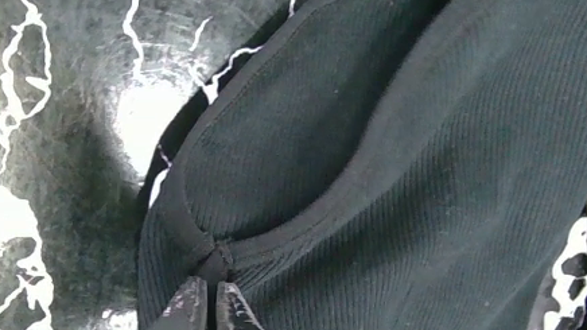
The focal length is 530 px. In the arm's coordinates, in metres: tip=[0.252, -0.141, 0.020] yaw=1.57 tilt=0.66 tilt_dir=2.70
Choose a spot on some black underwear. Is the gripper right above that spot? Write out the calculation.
Black underwear: at (381, 195)
Where the gripper would land: (209, 287)
Error right in the picture ≈ 0.057 m
Error up in the picture ≈ 0.024 m
Picture right, in the arm's axes = (cos(yaw), sin(yaw)) = (cos(1.57), sin(1.57)) = (0.001, 1.000)
Picture up, in the arm's axes = (-sin(yaw), cos(yaw)) = (-1.000, 0.001)
Move = error right × picture right + error up × picture up = 0.057 × (0.001, 1.000) + 0.024 × (-1.000, 0.001) = (-0.024, 0.057) m
Goal = tip + move = (0.252, -0.141) + (-0.024, 0.057) = (0.228, -0.084) m
Distance to move = √((-0.024)² + 0.057²) = 0.062 m
Lined up (within 0.02 m)? 0.062 ≥ 0.02, so no
